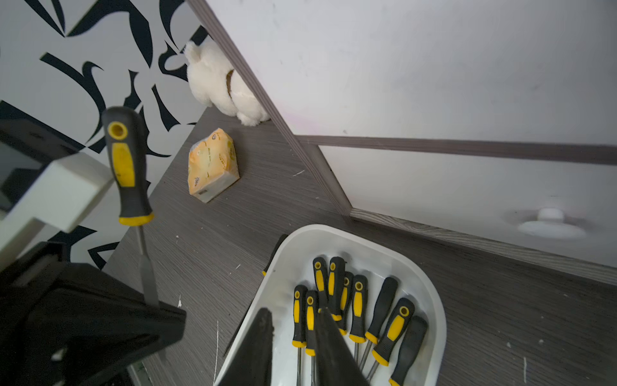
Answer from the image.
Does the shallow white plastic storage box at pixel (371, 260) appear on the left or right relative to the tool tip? Right.
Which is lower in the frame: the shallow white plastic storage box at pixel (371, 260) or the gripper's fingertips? The gripper's fingertips.
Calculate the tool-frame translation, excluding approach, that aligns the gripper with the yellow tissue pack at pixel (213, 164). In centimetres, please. 16.9 centimetres left and 5.2 centimetres down.
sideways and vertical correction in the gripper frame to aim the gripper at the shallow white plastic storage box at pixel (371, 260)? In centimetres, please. 7.6 centimetres right and 7.0 centimetres down.
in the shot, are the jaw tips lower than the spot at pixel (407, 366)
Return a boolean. False.
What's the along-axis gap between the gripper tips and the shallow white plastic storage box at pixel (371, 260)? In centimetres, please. ~11.1 centimetres.
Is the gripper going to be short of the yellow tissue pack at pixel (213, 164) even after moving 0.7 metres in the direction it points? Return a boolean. False
